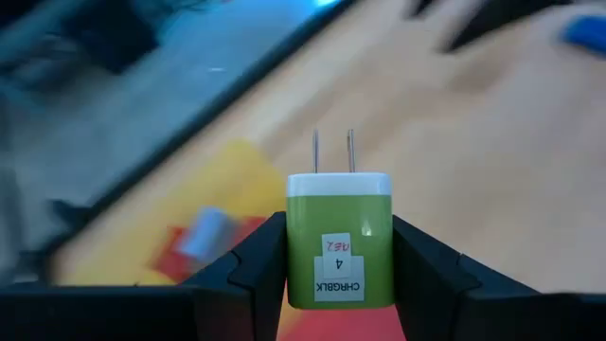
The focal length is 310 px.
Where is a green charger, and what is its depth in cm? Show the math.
Location: (339, 202)
Edges: (287, 220), (391, 218)
Size in pixels = sqrt((391 - 287)^2 + (220 - 218)^2) = 104 px
Physical size: about 3.1 cm
Distance from the camera = focal length * physical size / size in pixels = 310 * 3.1 / 104 = 9.2 cm
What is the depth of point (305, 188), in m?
0.089
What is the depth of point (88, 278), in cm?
39.3
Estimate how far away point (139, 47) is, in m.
2.448
